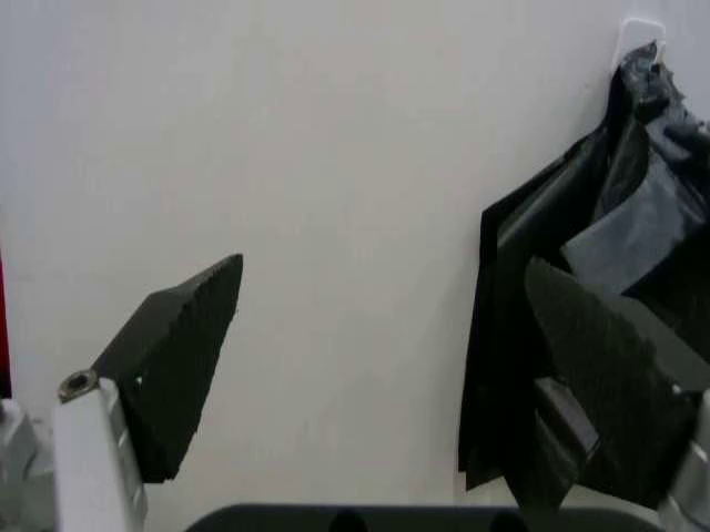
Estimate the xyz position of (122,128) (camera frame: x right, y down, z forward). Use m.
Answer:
(-0.272, -0.125, 0.425)

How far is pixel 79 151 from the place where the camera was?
428 mm

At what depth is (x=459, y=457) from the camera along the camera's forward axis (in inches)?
19.17

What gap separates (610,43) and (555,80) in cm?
6.8

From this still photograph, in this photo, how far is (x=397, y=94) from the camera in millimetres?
423

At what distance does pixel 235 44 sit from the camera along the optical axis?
41.3 centimetres

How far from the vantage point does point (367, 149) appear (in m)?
0.432

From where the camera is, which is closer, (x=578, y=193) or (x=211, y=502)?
(x=578, y=193)

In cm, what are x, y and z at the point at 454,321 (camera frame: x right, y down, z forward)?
(13.1, 5.1, 46.4)

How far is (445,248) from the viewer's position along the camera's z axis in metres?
0.450

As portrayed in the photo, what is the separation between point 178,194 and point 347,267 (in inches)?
8.55

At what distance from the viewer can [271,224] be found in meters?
0.445

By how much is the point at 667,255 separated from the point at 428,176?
0.788 feet

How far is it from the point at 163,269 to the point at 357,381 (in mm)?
269

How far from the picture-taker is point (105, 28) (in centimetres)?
40.8

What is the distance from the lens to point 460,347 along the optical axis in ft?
1.541

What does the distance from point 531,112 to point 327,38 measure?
0.248 meters

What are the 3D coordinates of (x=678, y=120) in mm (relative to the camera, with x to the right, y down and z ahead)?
(342, -117, 376)

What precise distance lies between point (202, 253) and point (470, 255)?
0.335m
